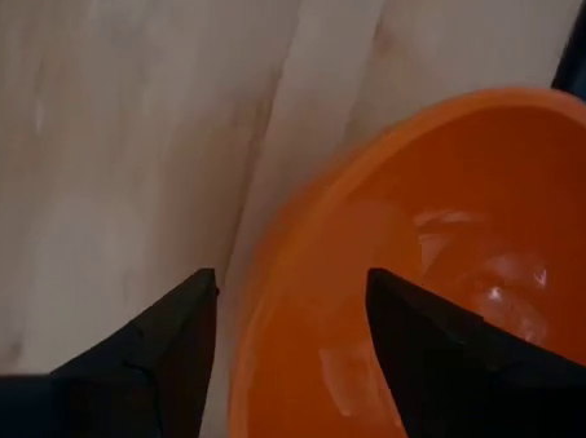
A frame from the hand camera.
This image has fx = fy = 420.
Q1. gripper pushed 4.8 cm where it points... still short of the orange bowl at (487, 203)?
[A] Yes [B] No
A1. A

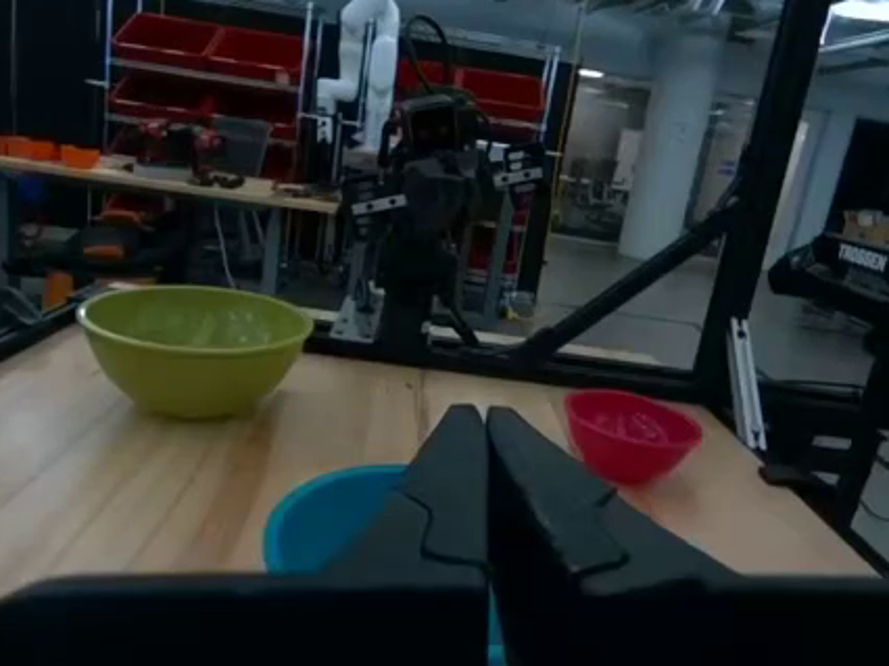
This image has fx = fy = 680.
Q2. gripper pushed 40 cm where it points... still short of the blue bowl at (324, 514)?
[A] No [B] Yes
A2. A

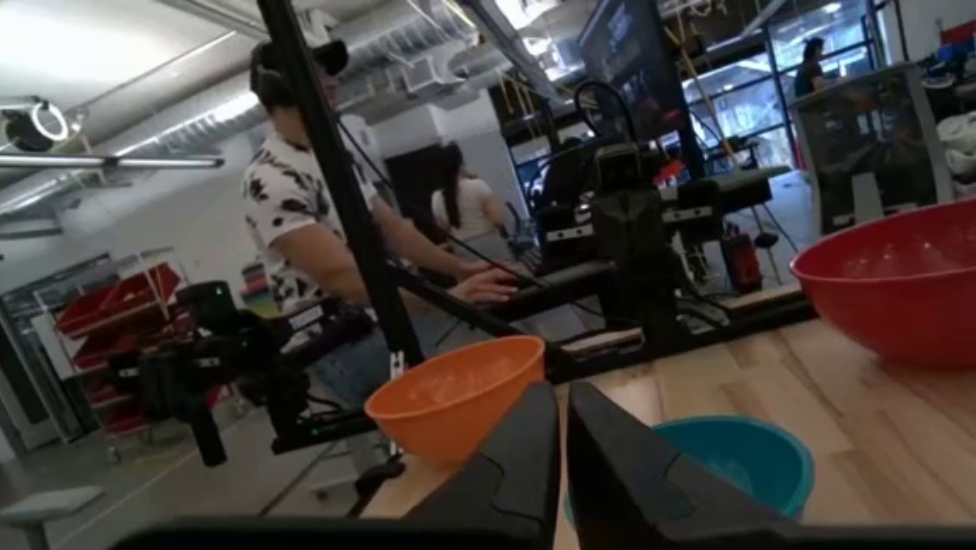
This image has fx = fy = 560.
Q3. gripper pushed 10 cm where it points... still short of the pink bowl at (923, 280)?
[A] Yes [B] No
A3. A

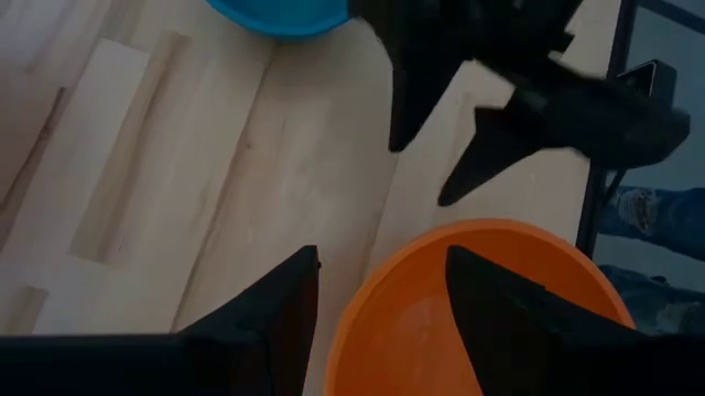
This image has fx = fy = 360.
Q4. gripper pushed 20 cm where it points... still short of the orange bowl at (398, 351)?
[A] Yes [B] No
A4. B

